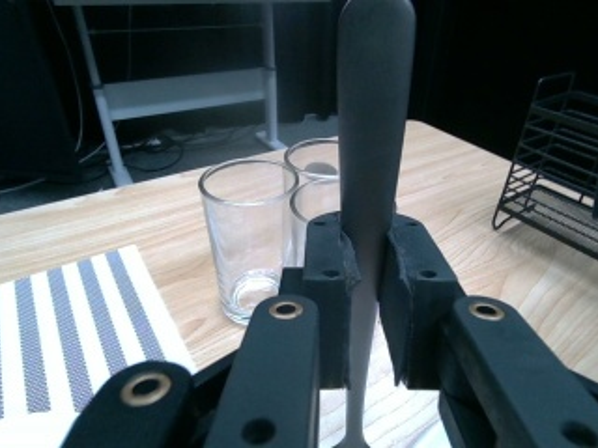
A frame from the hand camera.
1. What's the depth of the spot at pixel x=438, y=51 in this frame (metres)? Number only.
1.37
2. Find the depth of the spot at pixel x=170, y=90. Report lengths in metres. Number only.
1.75
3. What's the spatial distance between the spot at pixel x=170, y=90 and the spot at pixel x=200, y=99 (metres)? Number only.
0.13
